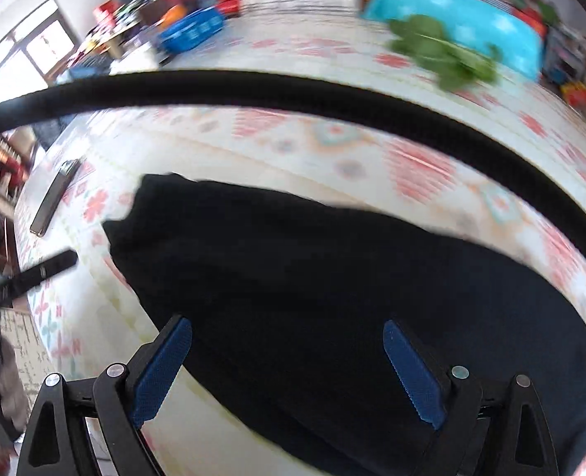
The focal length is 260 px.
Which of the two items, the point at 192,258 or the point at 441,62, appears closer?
the point at 192,258

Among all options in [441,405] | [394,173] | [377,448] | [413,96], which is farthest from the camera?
[413,96]

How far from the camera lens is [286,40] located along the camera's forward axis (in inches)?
15.83

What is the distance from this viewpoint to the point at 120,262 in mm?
226

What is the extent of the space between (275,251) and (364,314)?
3.28 inches

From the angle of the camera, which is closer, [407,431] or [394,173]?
[407,431]

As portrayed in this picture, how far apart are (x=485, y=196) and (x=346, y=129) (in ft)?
0.539

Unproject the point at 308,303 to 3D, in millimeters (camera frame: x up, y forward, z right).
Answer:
(-47, 179, 12)

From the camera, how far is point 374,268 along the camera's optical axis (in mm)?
181

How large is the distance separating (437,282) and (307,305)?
0.327ft

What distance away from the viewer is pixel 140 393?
0.055m

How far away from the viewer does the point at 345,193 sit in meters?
0.220

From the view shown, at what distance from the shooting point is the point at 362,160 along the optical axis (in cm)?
23.4

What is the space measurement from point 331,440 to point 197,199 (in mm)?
239

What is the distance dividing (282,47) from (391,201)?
1.287 ft

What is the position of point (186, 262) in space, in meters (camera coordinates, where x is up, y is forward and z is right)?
(-0.021, 0.206, -0.093)

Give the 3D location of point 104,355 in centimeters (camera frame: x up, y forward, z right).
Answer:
(-11.9, 18.6, -19.3)

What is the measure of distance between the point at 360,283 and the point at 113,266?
0.253 m

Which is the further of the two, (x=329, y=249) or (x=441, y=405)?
(x=329, y=249)

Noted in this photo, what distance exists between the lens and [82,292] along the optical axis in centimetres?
22.3

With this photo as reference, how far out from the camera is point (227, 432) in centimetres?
14.8

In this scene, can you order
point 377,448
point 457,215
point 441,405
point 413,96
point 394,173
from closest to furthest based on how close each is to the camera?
1. point 441,405
2. point 377,448
3. point 457,215
4. point 394,173
5. point 413,96

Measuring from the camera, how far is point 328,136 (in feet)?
0.834
